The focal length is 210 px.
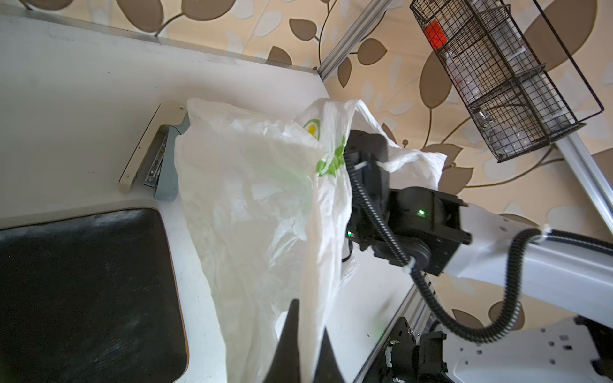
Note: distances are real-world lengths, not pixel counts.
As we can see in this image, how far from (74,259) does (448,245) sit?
39.1 centimetres

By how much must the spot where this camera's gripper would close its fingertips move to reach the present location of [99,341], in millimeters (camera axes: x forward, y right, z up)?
(130, -217, -96)

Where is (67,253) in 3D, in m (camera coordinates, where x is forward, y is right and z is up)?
(0.233, -0.261, -0.064)

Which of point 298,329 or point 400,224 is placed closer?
point 298,329

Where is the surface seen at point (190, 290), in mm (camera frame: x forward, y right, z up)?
(300, -163, -131)

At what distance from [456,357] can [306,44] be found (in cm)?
76.2

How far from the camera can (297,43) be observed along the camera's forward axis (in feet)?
2.024

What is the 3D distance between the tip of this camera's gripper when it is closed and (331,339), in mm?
383

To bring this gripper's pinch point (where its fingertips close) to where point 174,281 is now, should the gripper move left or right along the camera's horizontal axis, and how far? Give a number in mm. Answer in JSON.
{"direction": "left", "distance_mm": 173}

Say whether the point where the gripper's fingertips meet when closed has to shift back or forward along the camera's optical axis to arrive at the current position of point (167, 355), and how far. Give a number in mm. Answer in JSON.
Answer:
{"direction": "forward", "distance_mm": 156}

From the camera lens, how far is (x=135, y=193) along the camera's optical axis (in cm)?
30.1

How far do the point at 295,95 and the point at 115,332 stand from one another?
0.584 meters

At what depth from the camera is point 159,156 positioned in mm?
311

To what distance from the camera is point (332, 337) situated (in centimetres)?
40.9

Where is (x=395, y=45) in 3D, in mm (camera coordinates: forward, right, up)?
(620, 259, 395)

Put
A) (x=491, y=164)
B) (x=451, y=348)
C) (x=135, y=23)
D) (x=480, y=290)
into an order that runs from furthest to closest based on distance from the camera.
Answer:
(x=480, y=290) → (x=491, y=164) → (x=135, y=23) → (x=451, y=348)

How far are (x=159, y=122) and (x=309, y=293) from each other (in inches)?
13.75

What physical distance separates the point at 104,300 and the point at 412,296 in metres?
0.665

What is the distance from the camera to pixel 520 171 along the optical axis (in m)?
0.498

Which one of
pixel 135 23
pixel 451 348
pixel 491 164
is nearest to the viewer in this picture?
pixel 451 348

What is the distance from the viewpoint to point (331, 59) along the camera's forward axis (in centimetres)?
73.1

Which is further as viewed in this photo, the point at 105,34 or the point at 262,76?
the point at 262,76

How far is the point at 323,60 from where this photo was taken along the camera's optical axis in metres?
0.740

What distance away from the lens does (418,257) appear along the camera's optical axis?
20.4cm

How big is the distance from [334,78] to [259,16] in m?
0.356

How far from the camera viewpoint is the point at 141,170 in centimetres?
30.3

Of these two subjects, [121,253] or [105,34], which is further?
[105,34]
